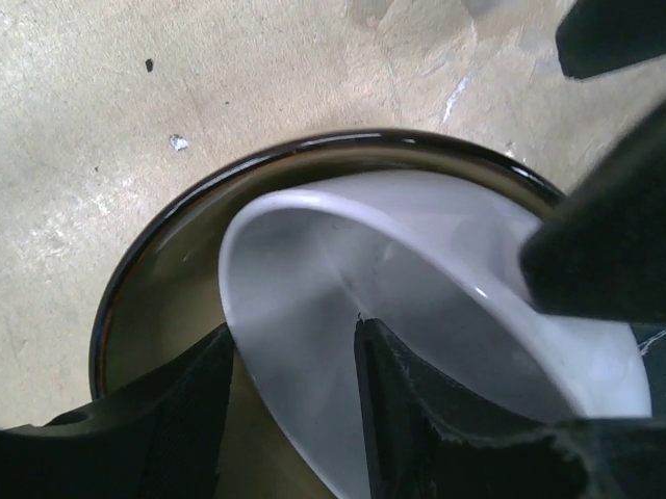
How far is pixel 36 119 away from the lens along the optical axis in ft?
0.475

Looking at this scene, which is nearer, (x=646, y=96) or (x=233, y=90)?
(x=233, y=90)

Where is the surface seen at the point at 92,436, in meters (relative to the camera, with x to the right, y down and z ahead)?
(-0.034, 0.026, 0.061)

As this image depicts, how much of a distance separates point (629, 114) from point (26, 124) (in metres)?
0.217

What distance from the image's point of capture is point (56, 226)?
0.154 m

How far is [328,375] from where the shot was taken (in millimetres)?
159

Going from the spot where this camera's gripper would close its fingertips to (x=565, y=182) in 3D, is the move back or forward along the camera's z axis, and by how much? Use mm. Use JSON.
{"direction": "forward", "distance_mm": 29}

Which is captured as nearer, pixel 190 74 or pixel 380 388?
pixel 380 388

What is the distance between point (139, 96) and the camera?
5.81 inches

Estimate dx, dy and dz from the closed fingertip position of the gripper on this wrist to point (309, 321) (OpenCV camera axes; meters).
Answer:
(0.002, -0.001, 0.008)

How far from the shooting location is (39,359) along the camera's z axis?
16.4cm

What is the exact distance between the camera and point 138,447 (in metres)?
0.070

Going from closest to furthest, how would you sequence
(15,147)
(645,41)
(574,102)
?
(645,41) < (15,147) < (574,102)

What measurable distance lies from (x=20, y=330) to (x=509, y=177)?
17.3 cm

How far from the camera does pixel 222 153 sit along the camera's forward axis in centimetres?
15.6

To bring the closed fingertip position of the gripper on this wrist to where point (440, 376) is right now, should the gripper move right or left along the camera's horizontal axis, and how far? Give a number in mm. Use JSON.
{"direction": "right", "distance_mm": 34}

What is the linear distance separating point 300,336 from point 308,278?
20mm

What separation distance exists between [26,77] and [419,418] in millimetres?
156

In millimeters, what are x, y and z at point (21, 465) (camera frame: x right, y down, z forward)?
(-32, 22, 44)

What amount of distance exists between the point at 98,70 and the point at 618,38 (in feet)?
0.483

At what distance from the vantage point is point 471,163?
0.368ft

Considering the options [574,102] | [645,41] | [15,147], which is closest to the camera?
[645,41]

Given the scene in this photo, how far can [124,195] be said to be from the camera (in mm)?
155

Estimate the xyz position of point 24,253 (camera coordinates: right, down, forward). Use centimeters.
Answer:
(-10.9, 0.1, 15.5)

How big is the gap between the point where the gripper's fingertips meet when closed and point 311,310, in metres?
0.010

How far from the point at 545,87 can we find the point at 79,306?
0.623 feet

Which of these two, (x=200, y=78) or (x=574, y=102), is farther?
(x=574, y=102)
